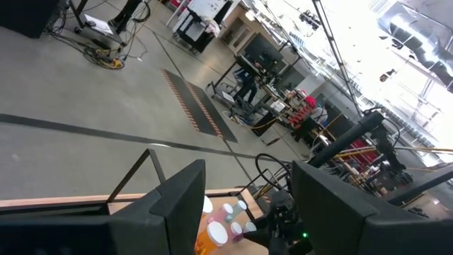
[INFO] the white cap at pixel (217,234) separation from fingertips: 0.364 m
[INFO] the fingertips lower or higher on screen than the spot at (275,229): higher
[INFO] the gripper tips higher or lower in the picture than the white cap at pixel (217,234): higher
